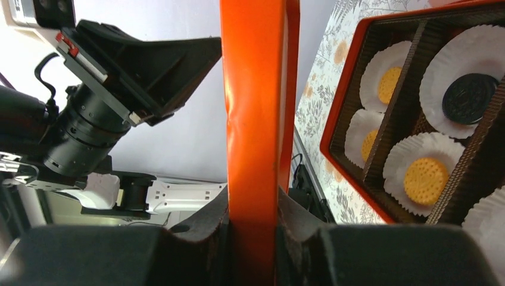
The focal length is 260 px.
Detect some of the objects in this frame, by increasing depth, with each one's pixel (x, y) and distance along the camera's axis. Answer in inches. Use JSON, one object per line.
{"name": "white paper baking cup", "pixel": [479, 49], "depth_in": 9.1}
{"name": "black sandwich cookie", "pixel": [465, 100], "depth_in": 9.3}
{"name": "white paper baking cup", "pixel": [438, 146], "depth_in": 10.2}
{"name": "yellow round cracker", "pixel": [425, 180], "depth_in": 10.5}
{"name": "white paper baking cup", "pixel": [395, 55], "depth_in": 13.2}
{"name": "yellow round cracker", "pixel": [388, 81], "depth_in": 13.5}
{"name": "yellow round cracker", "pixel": [368, 140], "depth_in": 14.4}
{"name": "white paper baking cup", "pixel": [363, 121], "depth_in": 14.9}

